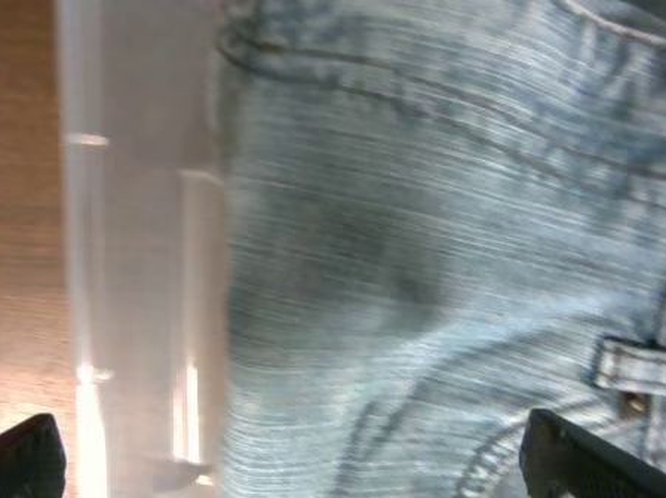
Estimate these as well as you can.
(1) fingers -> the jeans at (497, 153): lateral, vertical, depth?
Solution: 86 mm to the right, 26 mm up and 136 mm forward.
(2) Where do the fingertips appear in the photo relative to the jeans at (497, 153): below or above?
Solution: Below.
